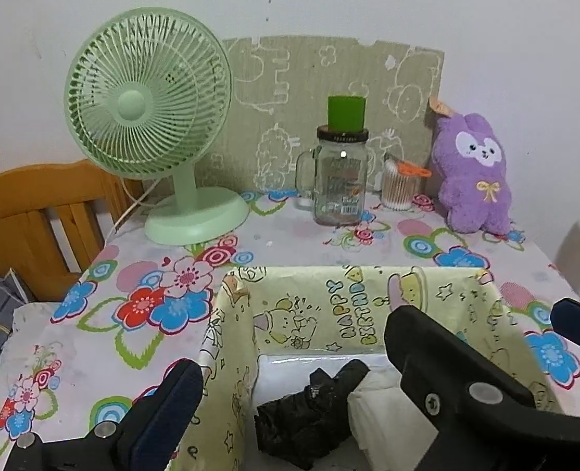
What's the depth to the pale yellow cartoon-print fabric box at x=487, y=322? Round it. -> It's roughly 19 centimeters from the lens.
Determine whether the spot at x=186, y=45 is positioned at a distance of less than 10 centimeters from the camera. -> No
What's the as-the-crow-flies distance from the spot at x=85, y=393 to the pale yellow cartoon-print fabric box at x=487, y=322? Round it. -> The distance is about 35 centimeters.
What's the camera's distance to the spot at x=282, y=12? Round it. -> 43 centimeters, roughly.
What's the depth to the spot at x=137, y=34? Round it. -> Roughly 27 centimeters from the viewpoint.
